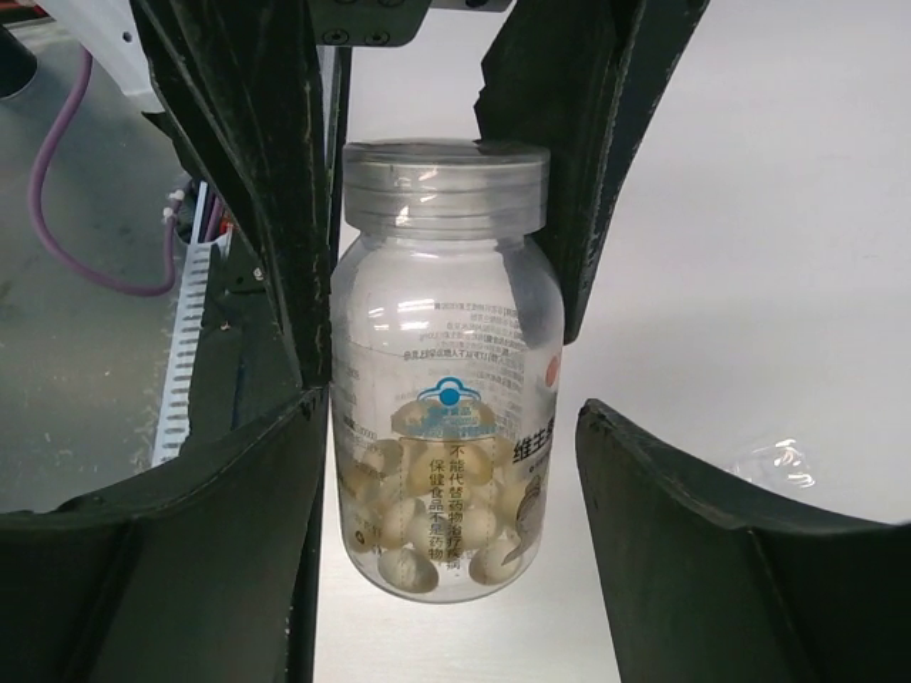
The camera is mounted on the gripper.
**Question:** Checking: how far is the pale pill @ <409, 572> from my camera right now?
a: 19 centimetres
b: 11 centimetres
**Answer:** b

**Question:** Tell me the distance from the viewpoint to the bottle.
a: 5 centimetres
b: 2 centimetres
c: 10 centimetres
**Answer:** c

